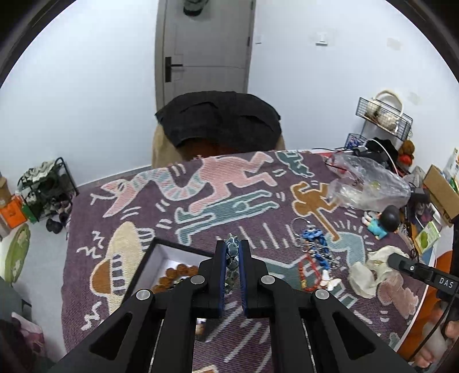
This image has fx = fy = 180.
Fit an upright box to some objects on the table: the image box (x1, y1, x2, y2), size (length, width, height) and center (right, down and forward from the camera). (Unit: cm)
blue keychain: [302, 229, 331, 270]; [8.3, 4.8, 2.5]; [16.5, 10.9, 27.7] cm

